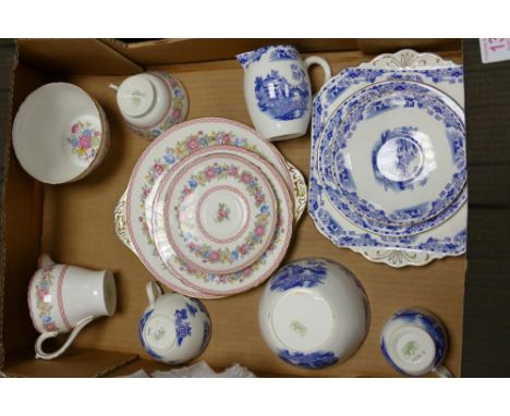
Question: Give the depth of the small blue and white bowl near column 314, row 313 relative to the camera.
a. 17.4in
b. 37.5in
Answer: b

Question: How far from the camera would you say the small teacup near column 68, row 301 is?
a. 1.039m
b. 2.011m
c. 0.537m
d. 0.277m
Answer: a

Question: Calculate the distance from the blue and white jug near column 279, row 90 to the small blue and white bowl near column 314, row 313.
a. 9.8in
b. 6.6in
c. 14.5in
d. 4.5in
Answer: a

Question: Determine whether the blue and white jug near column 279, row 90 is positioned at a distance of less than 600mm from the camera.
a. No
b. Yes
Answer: a

